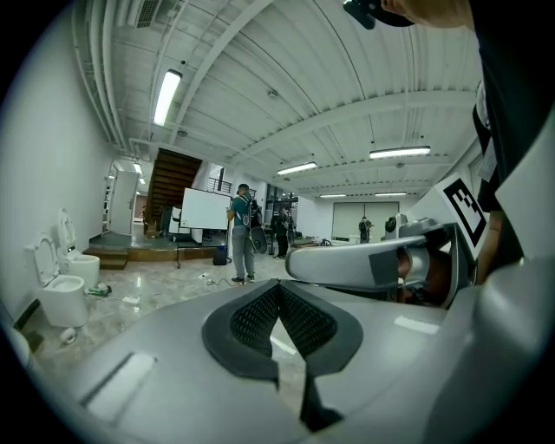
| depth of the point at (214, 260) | 271 centimeters. |
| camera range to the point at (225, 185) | 502 centimeters. |
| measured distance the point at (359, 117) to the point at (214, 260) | 390 centimeters. |
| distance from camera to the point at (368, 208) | 538 centimeters. |
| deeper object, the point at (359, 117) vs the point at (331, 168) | The point at (331, 168). |
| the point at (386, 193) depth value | 412 centimeters. |
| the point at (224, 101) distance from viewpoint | 148 centimeters. |
